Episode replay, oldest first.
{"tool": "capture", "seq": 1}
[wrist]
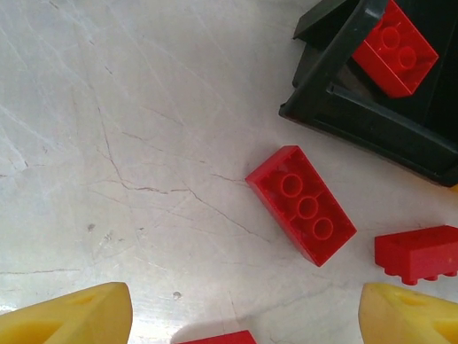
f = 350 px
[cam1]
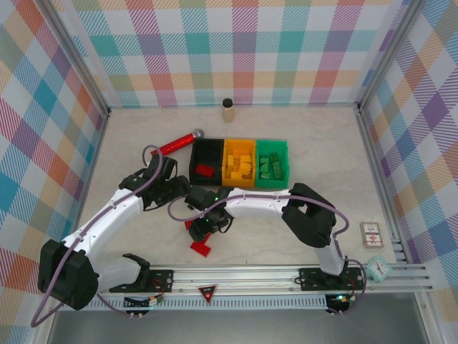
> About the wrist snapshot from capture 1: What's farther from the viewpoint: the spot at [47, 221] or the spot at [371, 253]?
spot at [371, 253]
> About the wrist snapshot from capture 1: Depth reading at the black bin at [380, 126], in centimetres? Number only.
17.9
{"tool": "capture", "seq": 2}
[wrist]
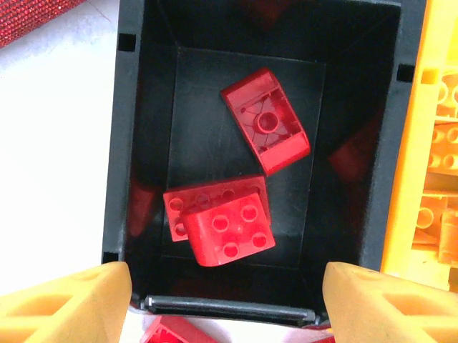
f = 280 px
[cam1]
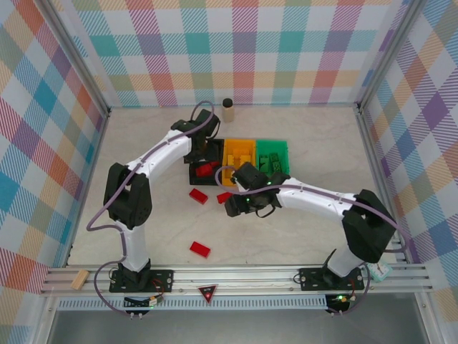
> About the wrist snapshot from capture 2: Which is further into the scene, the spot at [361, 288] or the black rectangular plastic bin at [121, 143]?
black rectangular plastic bin at [121, 143]
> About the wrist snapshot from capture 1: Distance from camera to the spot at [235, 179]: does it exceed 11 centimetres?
Yes.
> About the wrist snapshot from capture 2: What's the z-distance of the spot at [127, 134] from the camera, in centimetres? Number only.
11.3
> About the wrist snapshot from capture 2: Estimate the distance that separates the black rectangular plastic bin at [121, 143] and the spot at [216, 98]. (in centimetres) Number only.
9.0
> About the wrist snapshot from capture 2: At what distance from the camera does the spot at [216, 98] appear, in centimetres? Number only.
18.7
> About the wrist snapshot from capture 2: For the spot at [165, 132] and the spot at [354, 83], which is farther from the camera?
spot at [165, 132]
